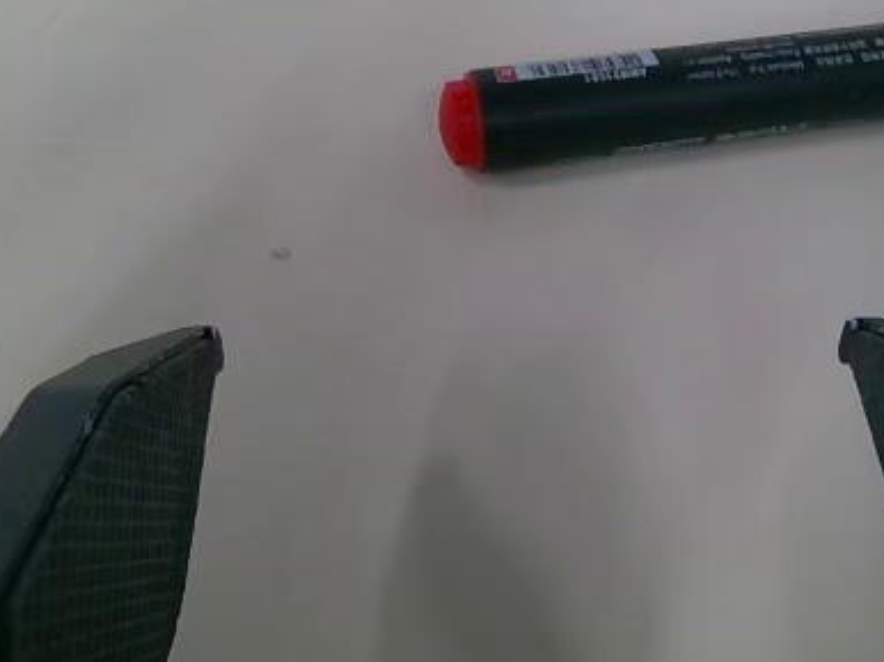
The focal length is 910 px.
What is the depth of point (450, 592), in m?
0.121
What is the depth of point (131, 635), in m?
0.073
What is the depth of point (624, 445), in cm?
13.5
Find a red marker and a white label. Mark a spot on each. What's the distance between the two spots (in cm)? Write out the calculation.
Red marker: pixel (534, 113), depth ≈ 15.6 cm
White label: pixel (635, 60), depth ≈ 16.3 cm
Gap across the image ≈ 2.2 cm
Depth gap = 16.3 - 15.6 = 0.7 cm
Total distance = √(gap across the image² + depth gap²) = √(2.2² + 0.7²) = 2.3 cm
